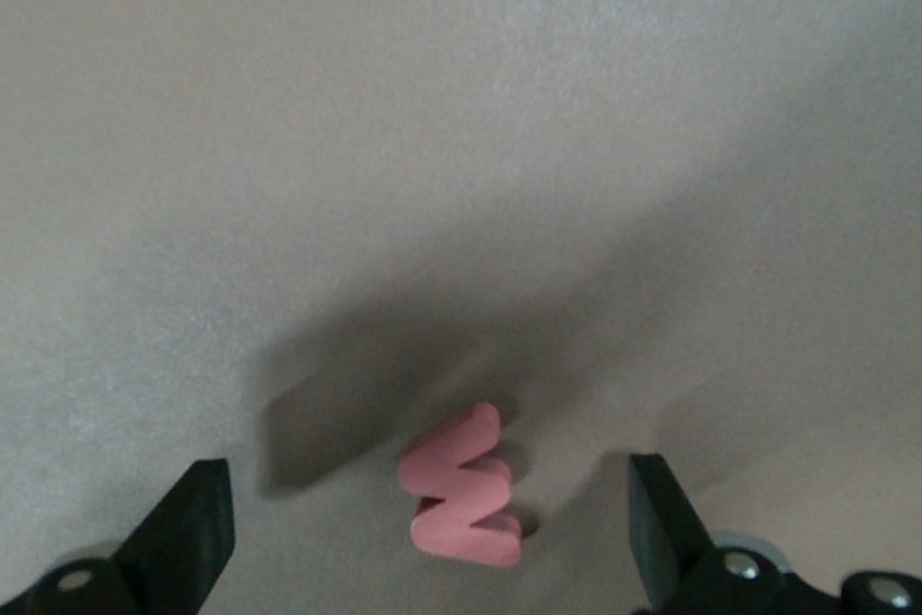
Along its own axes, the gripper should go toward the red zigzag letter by 0.3 in right and 0.2 in down.
